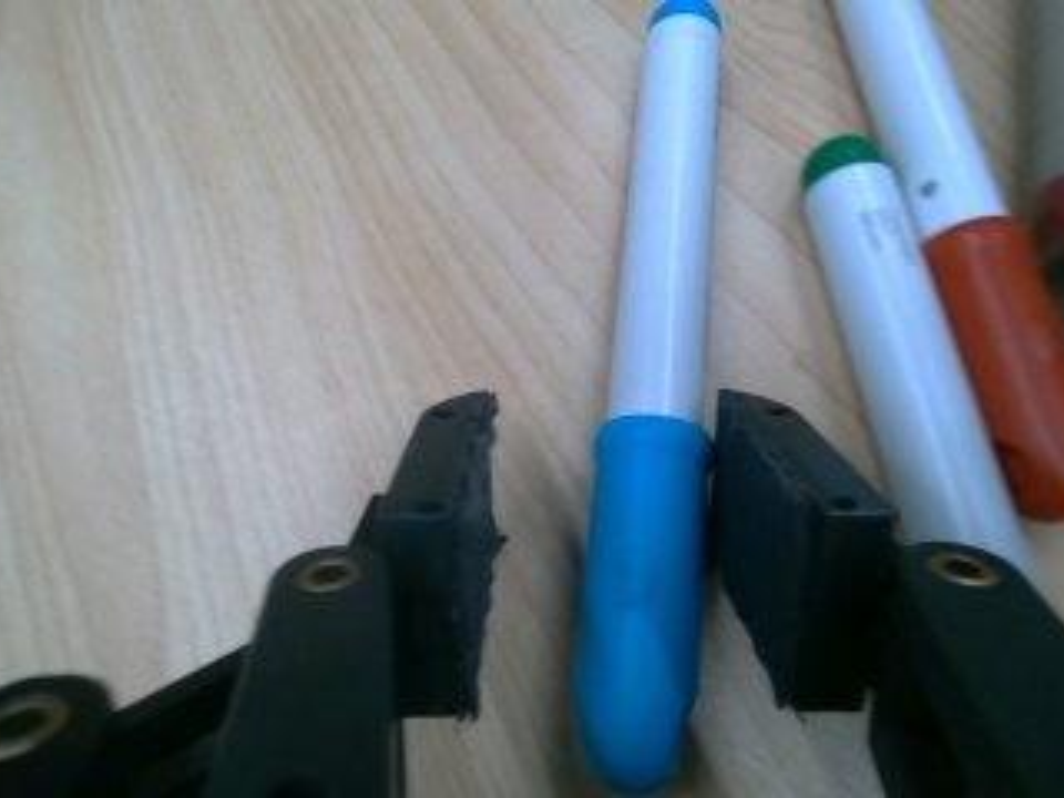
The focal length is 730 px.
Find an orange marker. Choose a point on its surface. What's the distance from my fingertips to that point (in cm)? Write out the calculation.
Where the fingertips would meet: pixel (601, 441), depth ≈ 11.2 cm
Orange marker: pixel (979, 244), depth ≈ 11.4 cm
Ahead = object depth − fingertip depth = 11.4 − 11.2 = 0.2 cm
Right of the fingertips ≈ 6.0 cm
Down from the fingertips ≈ -3.1 cm
Distance = √(ahead² + right² + down²) = √(0.2² + 6.0² + (-3.1)²) = 6.8 cm
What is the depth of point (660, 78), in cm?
13.2
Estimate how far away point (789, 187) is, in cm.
13.6
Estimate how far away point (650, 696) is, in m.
0.086
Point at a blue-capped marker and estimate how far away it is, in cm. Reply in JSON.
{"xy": [640, 636], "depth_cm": 8.9}
